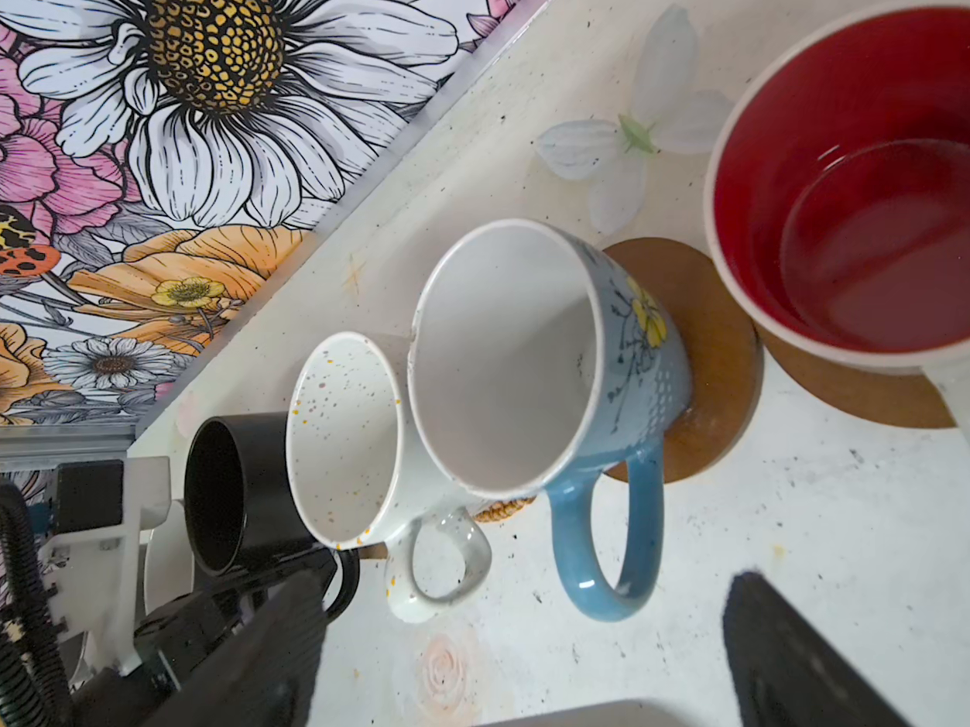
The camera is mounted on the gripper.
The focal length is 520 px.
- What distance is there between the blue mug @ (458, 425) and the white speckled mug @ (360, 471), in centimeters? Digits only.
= 11.7
